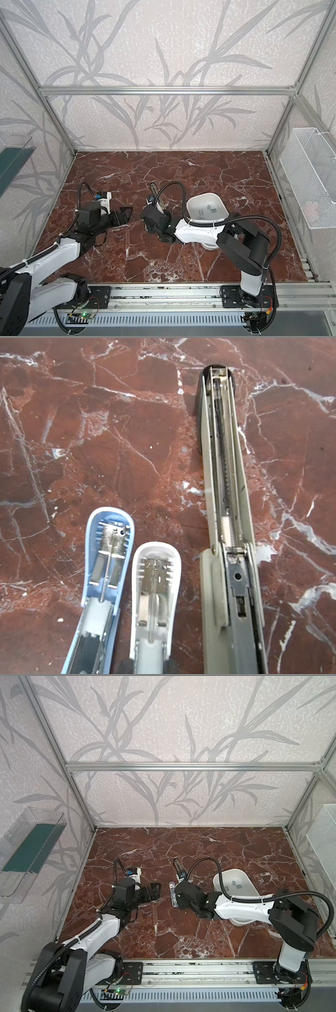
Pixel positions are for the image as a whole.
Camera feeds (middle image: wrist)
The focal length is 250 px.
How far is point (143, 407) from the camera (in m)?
0.221
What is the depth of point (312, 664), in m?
0.151
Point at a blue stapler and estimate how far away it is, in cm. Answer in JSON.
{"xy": [101, 581], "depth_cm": 15.1}
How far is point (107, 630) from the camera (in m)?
0.146
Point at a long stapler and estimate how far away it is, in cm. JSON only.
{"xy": [225, 478], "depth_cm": 16.7}
